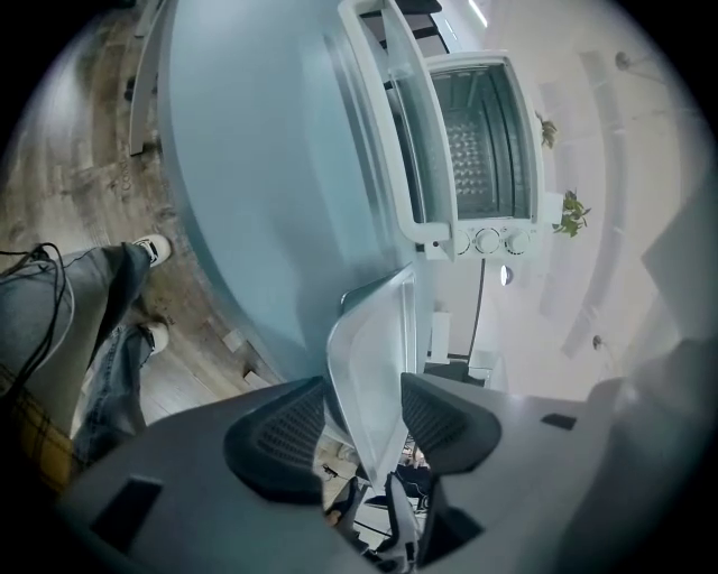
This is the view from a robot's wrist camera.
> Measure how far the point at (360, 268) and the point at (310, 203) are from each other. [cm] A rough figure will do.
8
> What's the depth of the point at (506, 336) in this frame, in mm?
3176
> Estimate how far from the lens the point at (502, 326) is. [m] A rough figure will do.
3.35
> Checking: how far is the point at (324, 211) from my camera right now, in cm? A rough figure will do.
11
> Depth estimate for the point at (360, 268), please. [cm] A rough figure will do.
16
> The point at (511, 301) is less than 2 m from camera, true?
No
